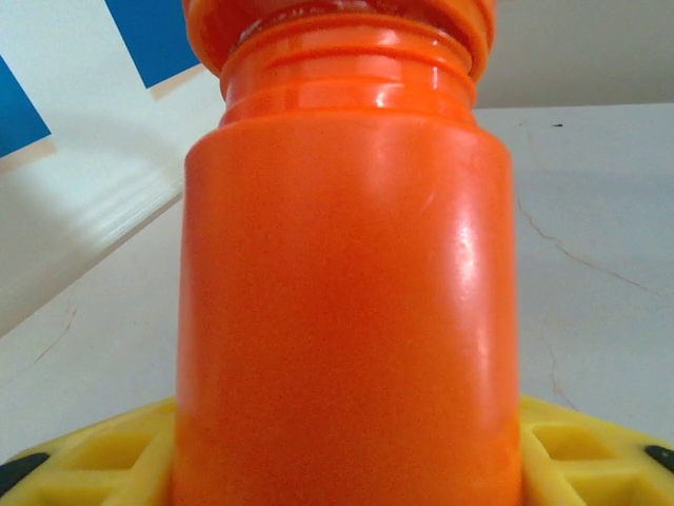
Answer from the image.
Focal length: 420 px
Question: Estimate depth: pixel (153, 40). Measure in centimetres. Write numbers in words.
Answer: Forty-eight centimetres

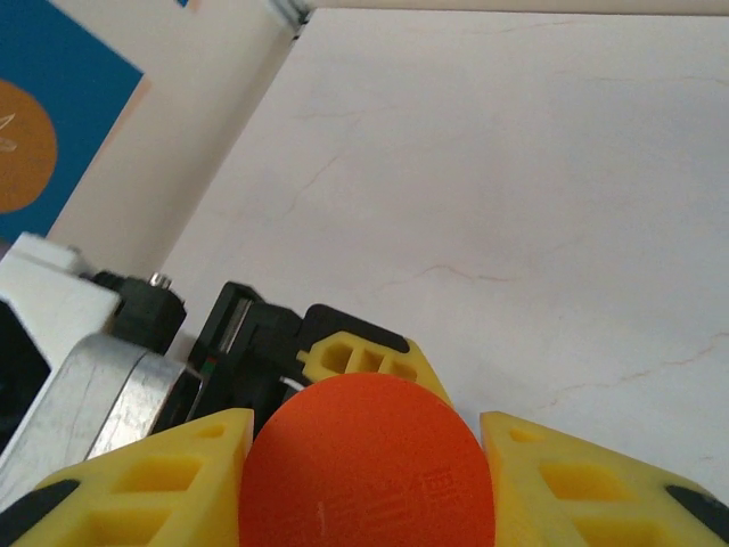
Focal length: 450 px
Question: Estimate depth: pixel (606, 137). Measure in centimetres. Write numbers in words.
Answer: Thirty-nine centimetres

